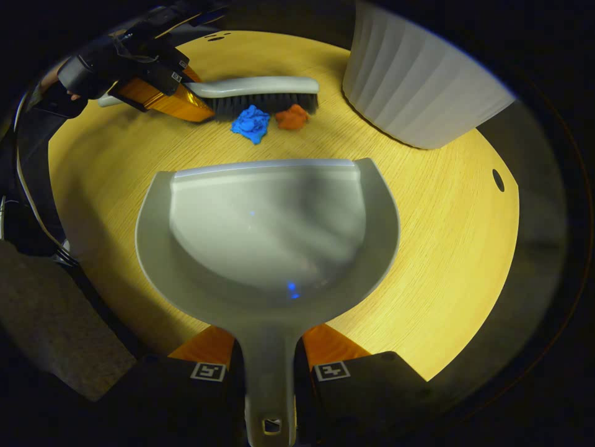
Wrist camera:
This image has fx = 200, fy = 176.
[INFO] range to the spot at pixel <160, 287>: 0.108 m
[INFO] depth margin the spot at pixel <229, 139> over the spot at pixel <295, 180>: 0.032 m
[INFO] farther from camera (the spot at pixel <189, 331> vs the spot at pixel <392, 354>): the spot at pixel <189, 331>
[INFO] the spot at pixel <392, 354> / the spot at pixel <189, 331> distance: 0.211 m
[INFO] more distant: the spot at pixel <282, 287> or the spot at pixel <365, 315>: the spot at pixel <365, 315>
[INFO] straight-line distance the spot at pixel <295, 180> to the spot at pixel <160, 287>: 0.156 m
